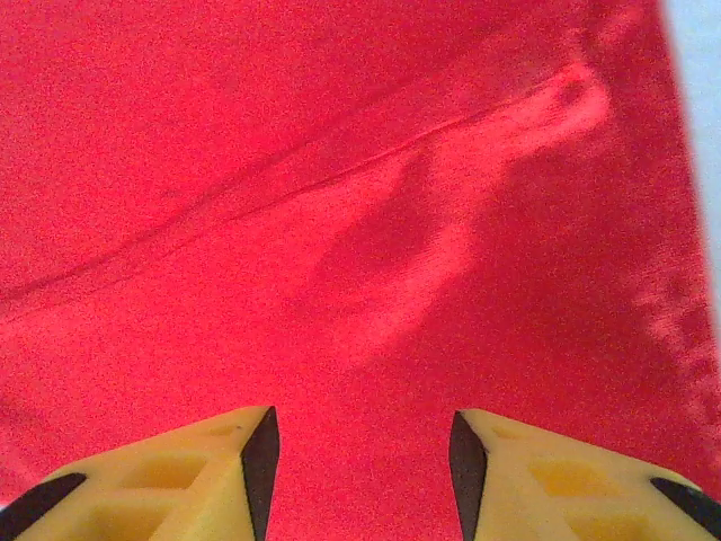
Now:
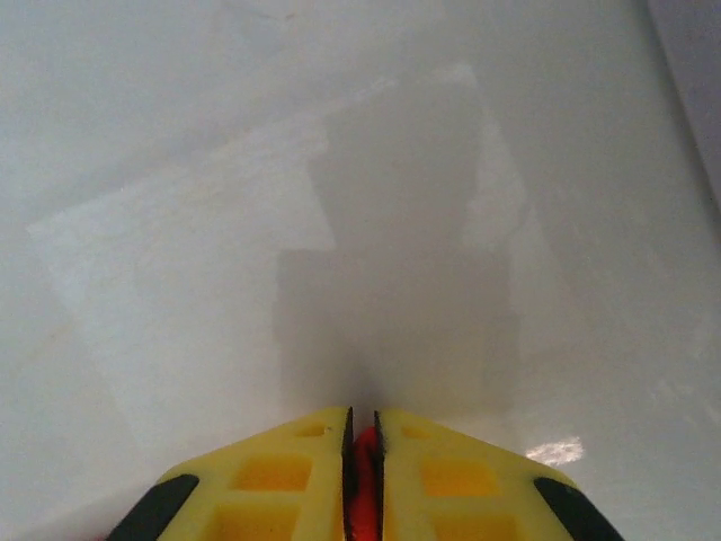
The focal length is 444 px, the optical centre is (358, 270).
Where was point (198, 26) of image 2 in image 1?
out of view
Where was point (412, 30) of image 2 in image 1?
out of view
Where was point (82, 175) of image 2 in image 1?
out of view
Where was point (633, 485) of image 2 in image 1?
out of view
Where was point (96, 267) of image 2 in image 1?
out of view
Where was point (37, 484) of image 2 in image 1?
out of view
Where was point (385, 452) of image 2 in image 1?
on the gripper
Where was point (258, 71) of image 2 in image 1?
out of view
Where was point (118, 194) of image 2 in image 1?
out of view
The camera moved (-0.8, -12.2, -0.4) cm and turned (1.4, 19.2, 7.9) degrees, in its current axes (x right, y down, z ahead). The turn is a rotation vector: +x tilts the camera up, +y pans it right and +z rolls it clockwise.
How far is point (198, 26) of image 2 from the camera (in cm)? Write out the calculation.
Match in image 1: out of view, so can't triangulate
Depth by eye ≈ 8.0 cm
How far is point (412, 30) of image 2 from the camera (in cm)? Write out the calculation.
Match in image 1: out of view, so can't triangulate
Depth by eye ≈ 7.7 cm
